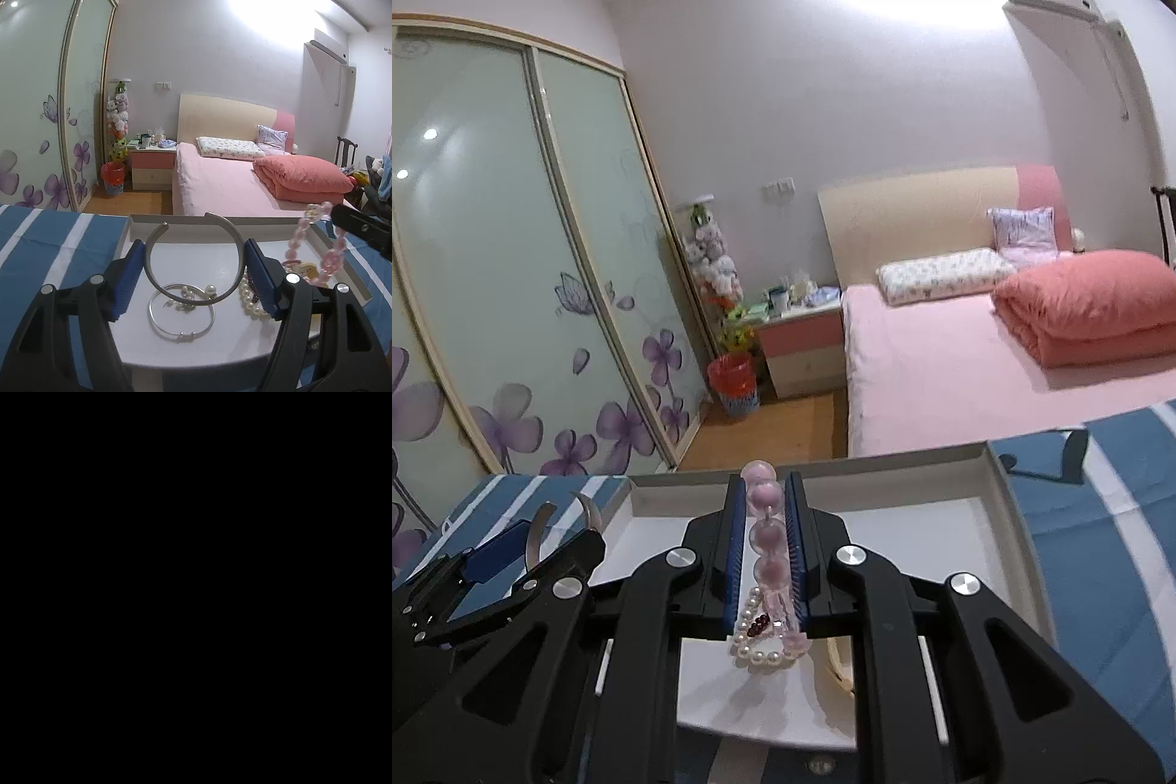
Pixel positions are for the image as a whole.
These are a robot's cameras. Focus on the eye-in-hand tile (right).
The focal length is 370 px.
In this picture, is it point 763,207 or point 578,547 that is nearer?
point 578,547

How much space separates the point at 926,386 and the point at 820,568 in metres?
0.99

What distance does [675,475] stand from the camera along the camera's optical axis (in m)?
0.32

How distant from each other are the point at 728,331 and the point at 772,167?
98.2cm

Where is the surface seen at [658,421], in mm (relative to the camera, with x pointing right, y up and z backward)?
(-577, -135, -1652)

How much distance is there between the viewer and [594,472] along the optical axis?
4.091 feet

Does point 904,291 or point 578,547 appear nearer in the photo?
point 578,547

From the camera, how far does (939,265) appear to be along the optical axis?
1634 millimetres

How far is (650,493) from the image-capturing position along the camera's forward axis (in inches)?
13.08

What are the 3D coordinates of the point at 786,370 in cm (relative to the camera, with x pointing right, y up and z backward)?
(1.2, 11.5, -199.9)

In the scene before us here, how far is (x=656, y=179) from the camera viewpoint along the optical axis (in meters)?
1.89

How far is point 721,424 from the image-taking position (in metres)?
2.03

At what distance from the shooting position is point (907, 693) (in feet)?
0.13

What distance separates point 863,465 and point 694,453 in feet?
5.41

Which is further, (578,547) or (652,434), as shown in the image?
(652,434)

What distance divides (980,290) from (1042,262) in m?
0.44

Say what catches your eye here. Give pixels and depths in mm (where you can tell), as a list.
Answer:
- tray (1000,488): 220 mm
- pearl bracelet (760,646)
- pink bead bracelet (768,537)

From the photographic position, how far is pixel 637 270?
1672 millimetres
